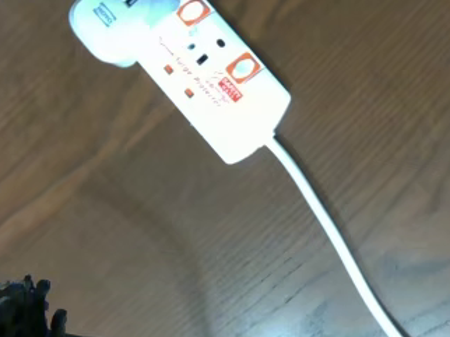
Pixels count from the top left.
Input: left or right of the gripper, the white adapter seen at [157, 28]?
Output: left
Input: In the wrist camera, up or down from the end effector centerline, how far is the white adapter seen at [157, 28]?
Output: up by 1.3 cm
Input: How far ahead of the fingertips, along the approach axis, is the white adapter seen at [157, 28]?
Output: 23.7 cm
